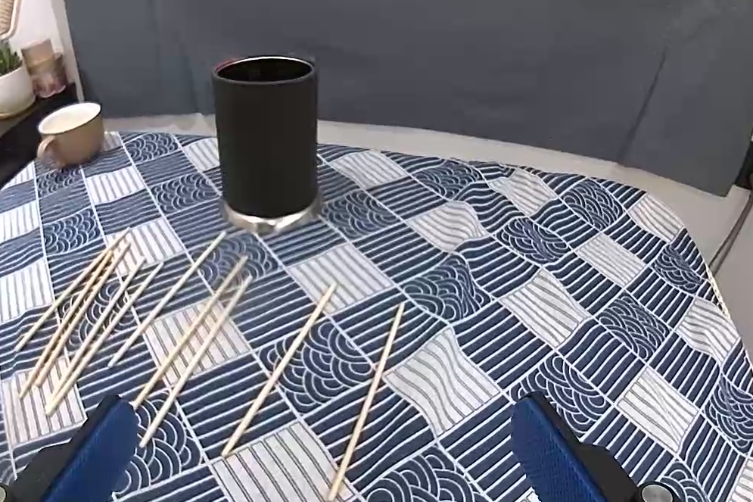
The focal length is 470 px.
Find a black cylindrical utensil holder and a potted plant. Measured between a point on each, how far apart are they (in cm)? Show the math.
Black cylindrical utensil holder: pixel (266, 101), depth ≈ 40.9 cm
Potted plant: pixel (9, 84), depth ≈ 60.4 cm
Offset across the image ≈ 48.5 cm
Depth offset = 60.4 - 40.9 = 19.5 cm
Straight-line distance = √(offset across the image² + depth offset²) = √(48.5² + 19.5²) = 52.3 cm
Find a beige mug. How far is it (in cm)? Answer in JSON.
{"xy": [73, 132], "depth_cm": 57.5}
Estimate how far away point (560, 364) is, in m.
0.361
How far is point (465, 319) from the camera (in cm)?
40.2
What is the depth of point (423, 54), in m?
0.588
